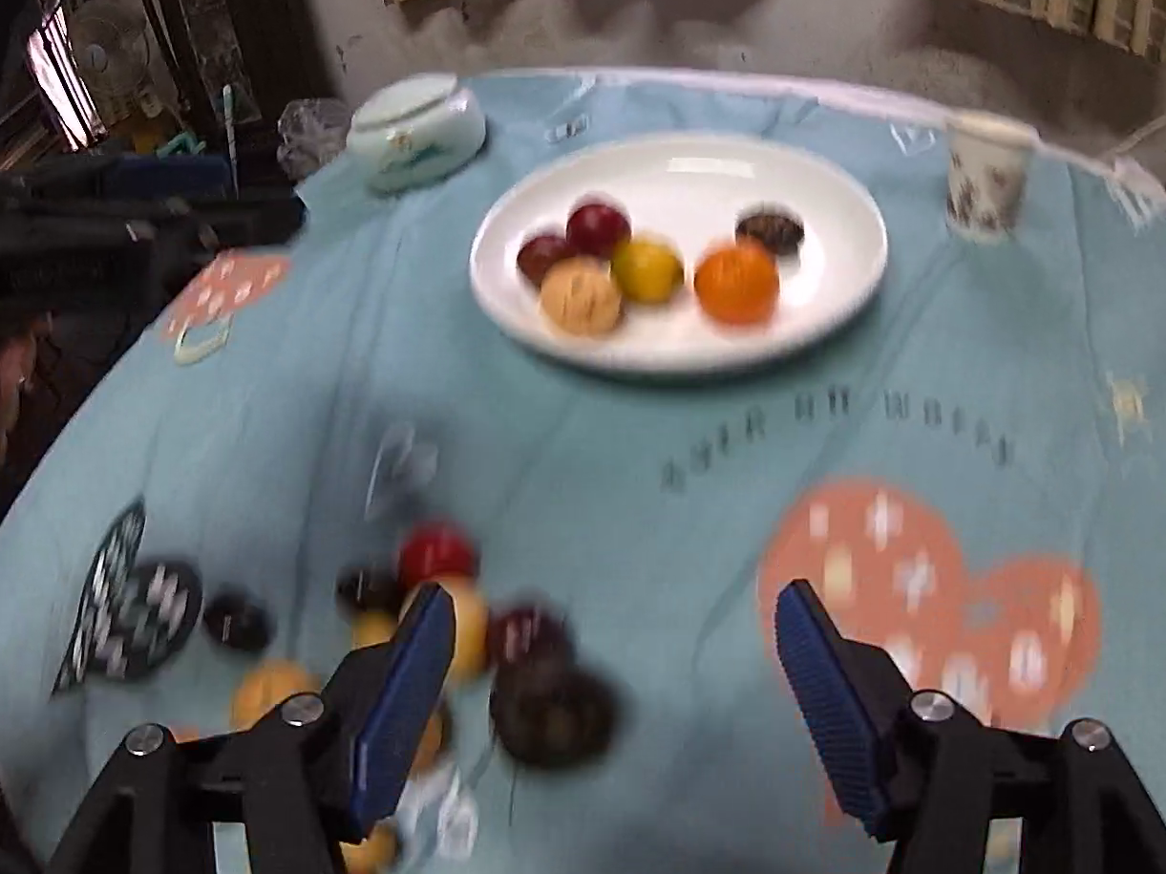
Q: As seen in the frame, should the large dark round fruit near (597, 224) be carried up or down to reach the teal cloth near (628, 500)?
A: down
Q: Tell me whether the teal cloth near (628, 500) has to head closer to the camera or farther from the camera to reach the white oval plate near (682, 185).
A: farther
Q: Hey, how would you shift the white oval plate near (682, 185) so it ends up where the large dark round fruit near (597, 224) is? Use the camera's left/right, up/down and forward/back. Report lengths in cm. Count right and down and forward as positive.
A: (-5.9, +5.8, -6.6)
Q: Does the orange near (734, 276) have a width smaller than 2 centimeters?
A: No.
Q: Vertical direction only, in the image: which way is the teal cloth near (628, 500) from the orange near (734, 276), up or down?
A: down
